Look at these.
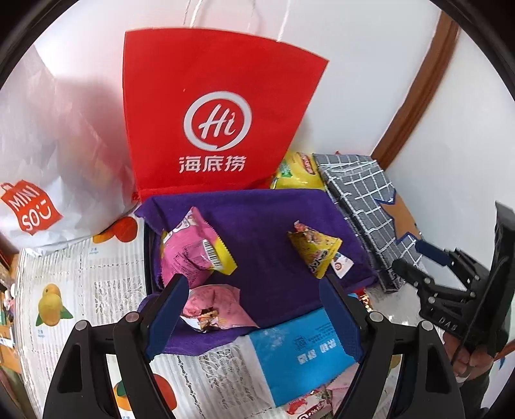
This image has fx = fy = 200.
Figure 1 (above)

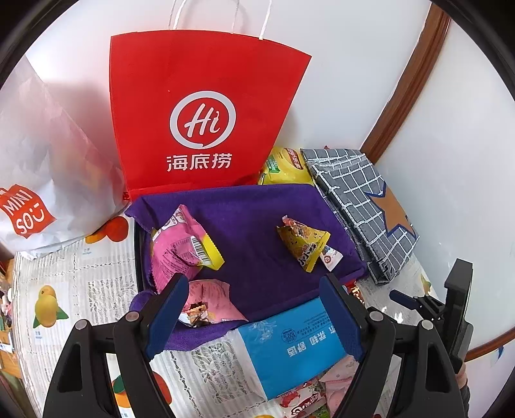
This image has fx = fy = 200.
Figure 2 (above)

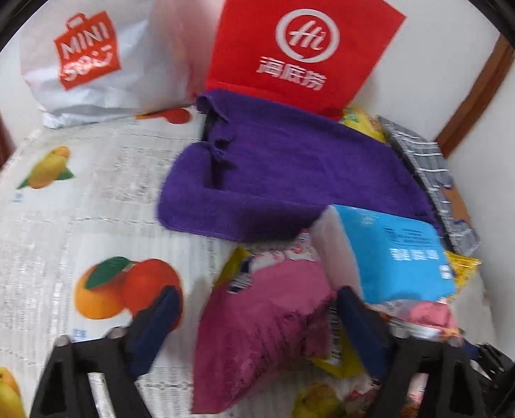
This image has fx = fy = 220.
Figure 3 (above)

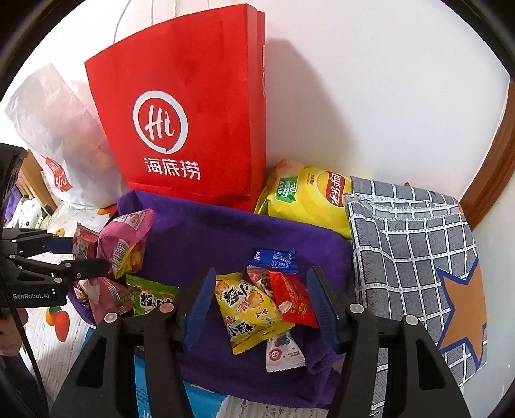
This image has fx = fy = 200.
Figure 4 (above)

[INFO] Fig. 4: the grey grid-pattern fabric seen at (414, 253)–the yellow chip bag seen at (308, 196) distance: 18.1 cm
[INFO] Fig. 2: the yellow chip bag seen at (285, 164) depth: 39.6 cm
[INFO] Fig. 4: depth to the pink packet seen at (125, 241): 19.3 cm
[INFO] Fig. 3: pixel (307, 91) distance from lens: 28.5 cm
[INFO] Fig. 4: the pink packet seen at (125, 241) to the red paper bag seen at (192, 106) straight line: 16.8 cm
